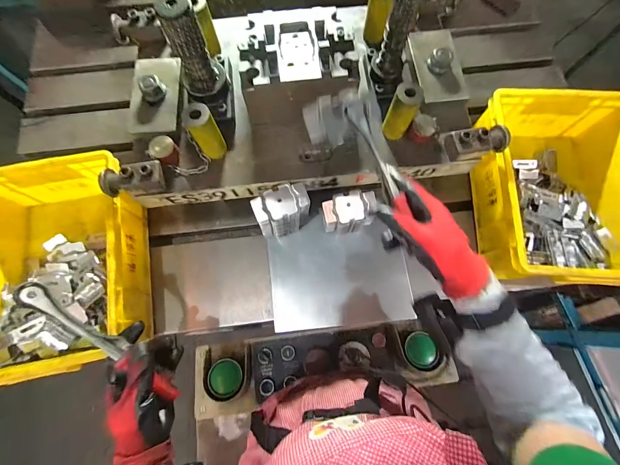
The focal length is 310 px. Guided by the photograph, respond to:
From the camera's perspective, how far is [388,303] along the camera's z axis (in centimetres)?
60.0

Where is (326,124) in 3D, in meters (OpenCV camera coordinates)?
(0.021, -0.136, 0.381)

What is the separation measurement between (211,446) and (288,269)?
1.110 metres

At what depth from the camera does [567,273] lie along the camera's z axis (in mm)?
487

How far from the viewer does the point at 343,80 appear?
451mm

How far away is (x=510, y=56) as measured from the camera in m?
0.787

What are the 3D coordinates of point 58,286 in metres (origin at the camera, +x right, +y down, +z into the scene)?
(-0.437, 0.092, 0.536)

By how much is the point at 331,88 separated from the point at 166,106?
0.923 feet

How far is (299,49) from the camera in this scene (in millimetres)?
467

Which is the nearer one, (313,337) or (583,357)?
(313,337)

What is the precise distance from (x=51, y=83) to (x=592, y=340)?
4.939 ft

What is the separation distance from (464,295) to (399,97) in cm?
29.0

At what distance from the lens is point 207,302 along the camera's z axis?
0.591 m

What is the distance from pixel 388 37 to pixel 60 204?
26.75 inches

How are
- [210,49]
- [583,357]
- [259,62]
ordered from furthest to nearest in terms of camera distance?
[583,357], [210,49], [259,62]

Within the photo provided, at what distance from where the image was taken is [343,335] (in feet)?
2.252

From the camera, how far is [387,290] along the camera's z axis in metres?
0.602

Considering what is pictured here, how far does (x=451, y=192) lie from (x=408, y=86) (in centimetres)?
27.8

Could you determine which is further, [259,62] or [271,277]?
[271,277]

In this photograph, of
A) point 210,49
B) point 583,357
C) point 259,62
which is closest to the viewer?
point 259,62

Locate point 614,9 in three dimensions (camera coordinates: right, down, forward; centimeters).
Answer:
(159.4, -116.9, 157.1)

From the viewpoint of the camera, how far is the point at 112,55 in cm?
78.5

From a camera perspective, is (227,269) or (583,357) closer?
(227,269)
